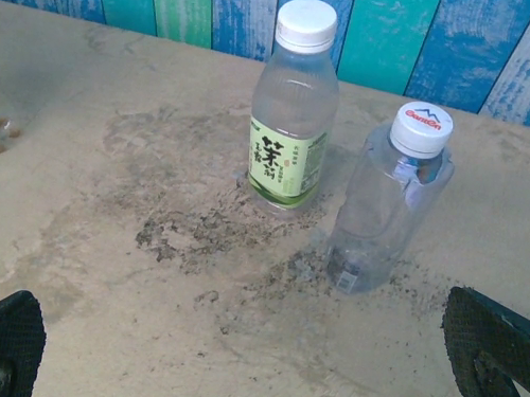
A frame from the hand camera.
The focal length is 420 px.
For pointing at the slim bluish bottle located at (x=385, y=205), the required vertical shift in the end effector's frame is down.
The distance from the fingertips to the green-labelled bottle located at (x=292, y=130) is 23.4 centimetres.
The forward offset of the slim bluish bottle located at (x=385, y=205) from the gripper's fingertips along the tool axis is 15.8 centimetres.
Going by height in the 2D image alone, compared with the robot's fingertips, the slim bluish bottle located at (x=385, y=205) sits higher.
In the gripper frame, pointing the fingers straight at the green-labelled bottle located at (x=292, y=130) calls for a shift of 3.8 centimetres right and 4.7 centimetres down.
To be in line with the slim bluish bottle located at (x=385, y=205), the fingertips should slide 9.2 centimetres right.
